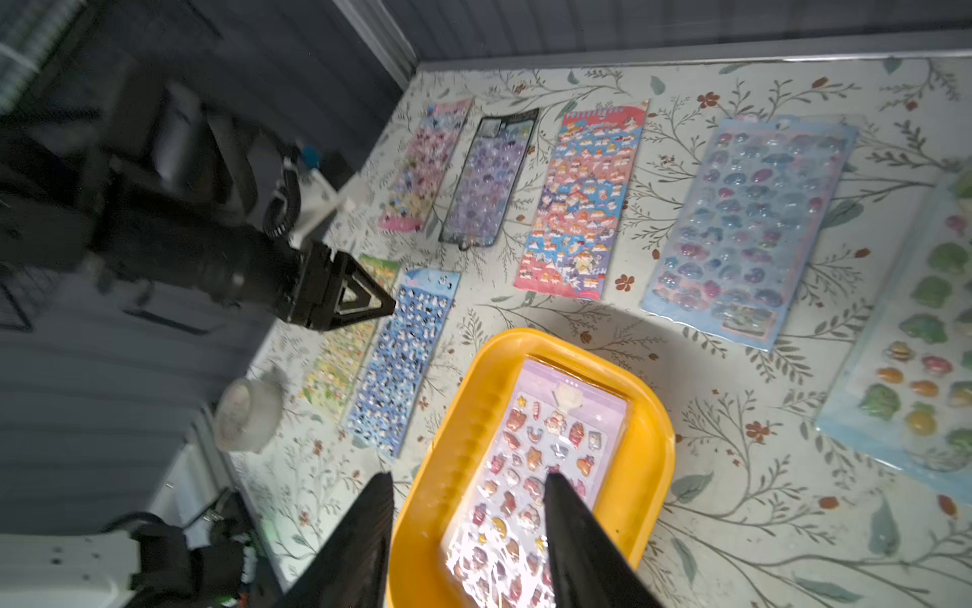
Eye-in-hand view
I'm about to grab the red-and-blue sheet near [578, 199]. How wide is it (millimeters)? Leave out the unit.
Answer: 95
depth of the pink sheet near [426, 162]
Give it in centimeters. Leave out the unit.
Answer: 53.9
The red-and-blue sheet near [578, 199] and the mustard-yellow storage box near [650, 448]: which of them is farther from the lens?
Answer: red-and-blue sheet
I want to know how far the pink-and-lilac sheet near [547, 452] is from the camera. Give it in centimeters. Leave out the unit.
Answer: 29.0
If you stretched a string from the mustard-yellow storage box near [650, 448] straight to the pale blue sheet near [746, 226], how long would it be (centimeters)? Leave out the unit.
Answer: 19.2
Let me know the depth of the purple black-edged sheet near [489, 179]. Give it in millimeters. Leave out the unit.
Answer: 456
